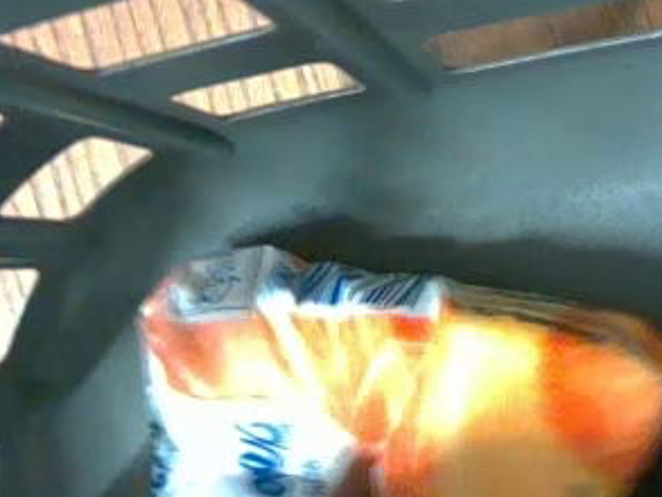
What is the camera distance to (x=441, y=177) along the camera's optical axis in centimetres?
10.1

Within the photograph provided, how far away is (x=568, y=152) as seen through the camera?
0.094 m

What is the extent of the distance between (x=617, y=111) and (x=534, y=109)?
0.44 inches

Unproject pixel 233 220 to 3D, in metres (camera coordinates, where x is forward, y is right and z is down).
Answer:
(0.115, -0.014, -0.004)

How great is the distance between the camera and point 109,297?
126mm

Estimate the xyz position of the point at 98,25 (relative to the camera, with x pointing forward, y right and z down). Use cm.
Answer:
(15.1, -4.4, -4.4)

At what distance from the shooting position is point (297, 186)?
0.110 metres

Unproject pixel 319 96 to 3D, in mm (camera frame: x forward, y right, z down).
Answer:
(106, -1, -22)

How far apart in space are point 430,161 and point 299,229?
0.073 feet

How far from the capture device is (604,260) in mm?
93

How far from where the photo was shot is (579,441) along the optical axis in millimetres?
70

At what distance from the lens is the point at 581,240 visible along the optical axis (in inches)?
3.70

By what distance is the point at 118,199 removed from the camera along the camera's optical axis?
0.123 m

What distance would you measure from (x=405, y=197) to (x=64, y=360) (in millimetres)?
64

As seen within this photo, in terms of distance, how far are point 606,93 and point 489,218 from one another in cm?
2.3

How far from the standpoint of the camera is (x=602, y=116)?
0.092 meters

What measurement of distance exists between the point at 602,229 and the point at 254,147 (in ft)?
0.171
